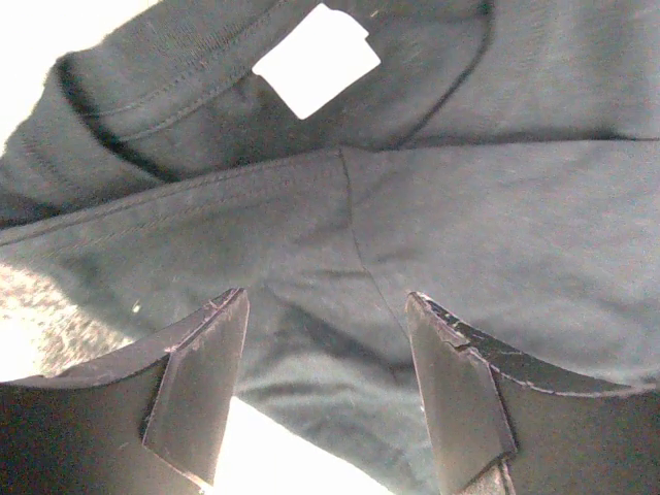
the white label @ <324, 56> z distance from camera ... 0.135 m
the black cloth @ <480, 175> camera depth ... 0.164 m
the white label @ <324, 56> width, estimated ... 0.035 m
